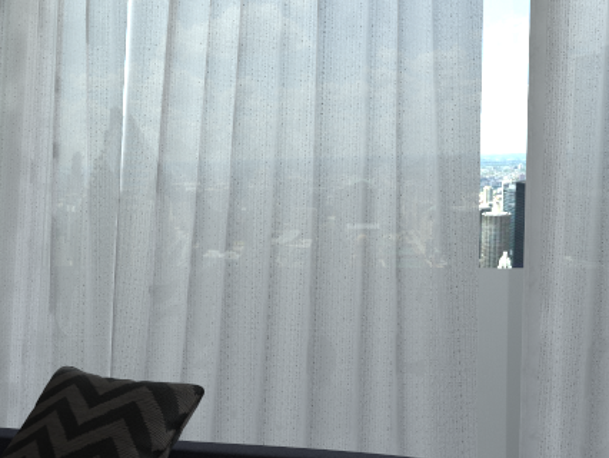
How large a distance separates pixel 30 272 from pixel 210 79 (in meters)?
0.80

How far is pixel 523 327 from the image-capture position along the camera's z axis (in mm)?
3147

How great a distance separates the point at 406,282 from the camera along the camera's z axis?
3.19 meters

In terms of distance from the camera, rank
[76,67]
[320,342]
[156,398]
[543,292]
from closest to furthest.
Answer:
[156,398] < [543,292] < [320,342] < [76,67]

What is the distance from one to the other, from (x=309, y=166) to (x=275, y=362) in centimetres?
54

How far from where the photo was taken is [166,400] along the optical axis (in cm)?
272

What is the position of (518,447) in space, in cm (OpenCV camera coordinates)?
(54, 55, 315)

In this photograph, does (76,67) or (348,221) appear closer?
(348,221)

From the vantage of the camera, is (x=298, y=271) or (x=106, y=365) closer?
(x=298, y=271)

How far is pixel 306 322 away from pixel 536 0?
1.04 m

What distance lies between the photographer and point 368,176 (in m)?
3.29

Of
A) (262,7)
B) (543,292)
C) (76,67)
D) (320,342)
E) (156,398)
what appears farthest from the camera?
(76,67)

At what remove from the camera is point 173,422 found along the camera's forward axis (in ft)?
8.88

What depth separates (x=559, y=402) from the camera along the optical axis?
2.97 m

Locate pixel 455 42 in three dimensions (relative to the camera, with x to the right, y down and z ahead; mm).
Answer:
(389, -481, 3240)

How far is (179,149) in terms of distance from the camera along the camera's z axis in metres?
3.59

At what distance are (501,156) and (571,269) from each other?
0.41m

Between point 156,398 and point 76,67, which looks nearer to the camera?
point 156,398

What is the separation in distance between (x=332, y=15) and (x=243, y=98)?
34cm

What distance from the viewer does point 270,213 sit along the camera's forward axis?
3.44m

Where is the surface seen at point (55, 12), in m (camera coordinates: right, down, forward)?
(-0.74, -0.65, 3.89)

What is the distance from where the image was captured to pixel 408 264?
3199mm

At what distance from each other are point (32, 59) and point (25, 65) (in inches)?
1.1
